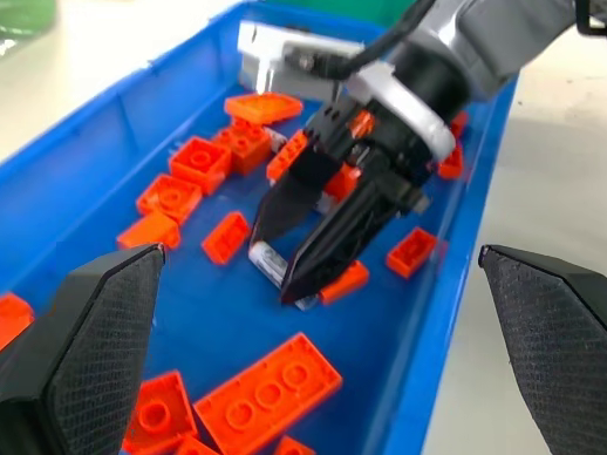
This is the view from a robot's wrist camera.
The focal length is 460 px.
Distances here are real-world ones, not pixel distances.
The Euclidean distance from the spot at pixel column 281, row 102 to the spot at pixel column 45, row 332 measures 11.6 inches.
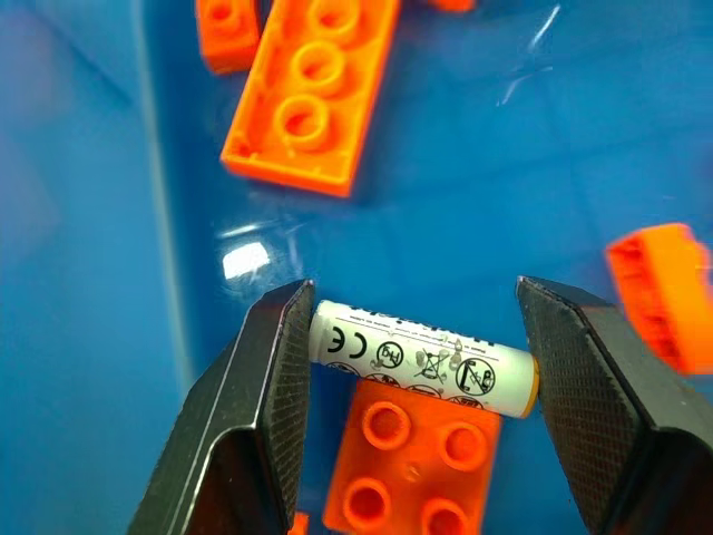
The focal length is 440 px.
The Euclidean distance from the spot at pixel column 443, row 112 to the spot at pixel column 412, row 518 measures 3.9 inches.
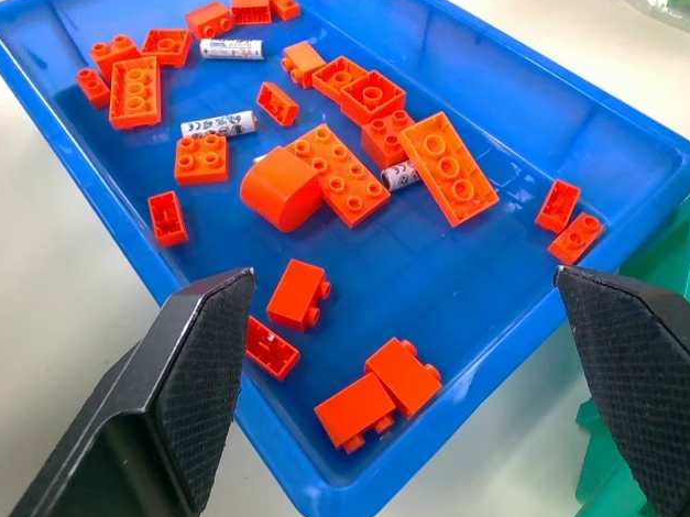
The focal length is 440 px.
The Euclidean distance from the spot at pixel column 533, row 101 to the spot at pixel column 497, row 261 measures 3.7 inches.
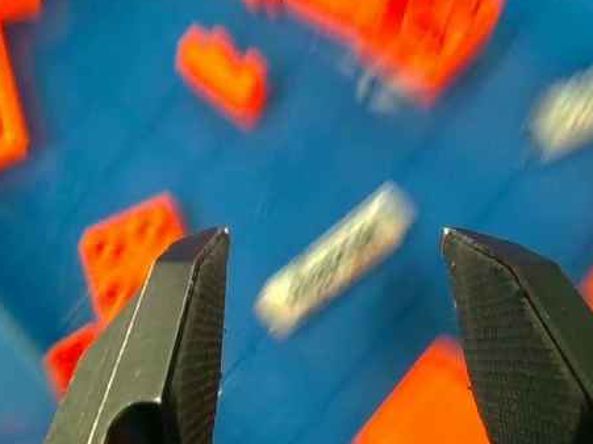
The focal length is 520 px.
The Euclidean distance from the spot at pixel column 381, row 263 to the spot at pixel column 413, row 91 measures 2.2 inches.
